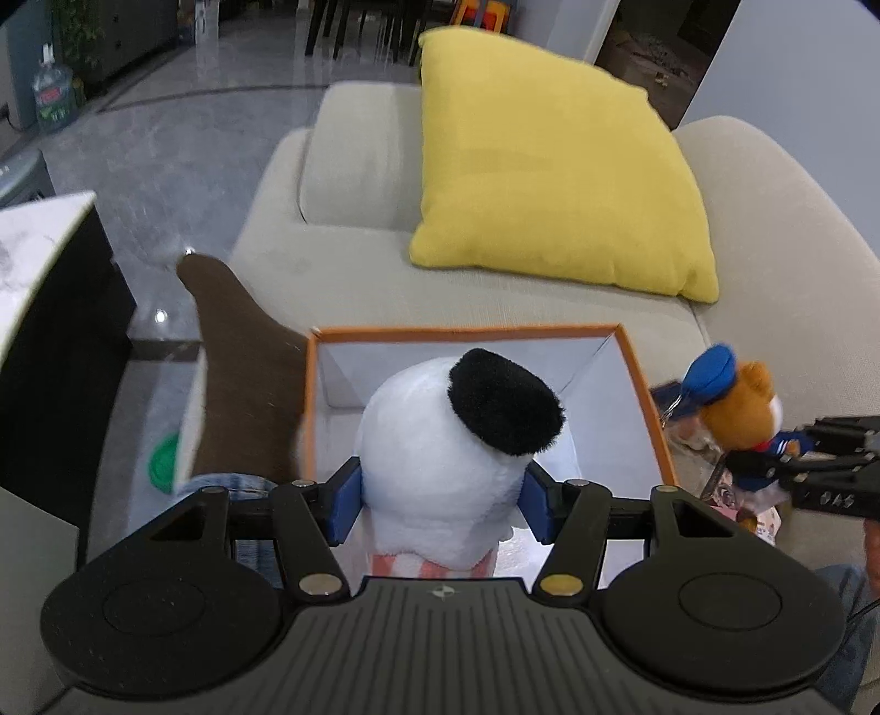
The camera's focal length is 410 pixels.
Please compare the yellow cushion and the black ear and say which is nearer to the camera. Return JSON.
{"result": "black ear"}
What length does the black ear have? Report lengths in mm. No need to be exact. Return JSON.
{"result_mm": 38}
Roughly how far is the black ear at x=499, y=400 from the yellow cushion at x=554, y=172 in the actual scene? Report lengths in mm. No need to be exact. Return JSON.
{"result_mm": 394}
